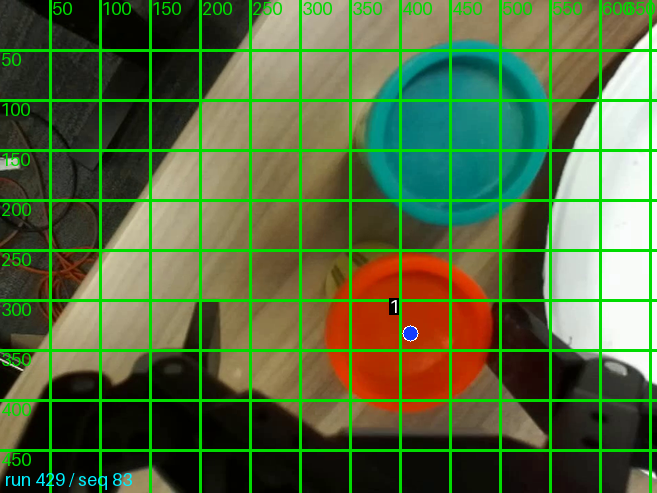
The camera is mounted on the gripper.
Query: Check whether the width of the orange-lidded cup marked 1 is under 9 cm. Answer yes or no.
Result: Yes
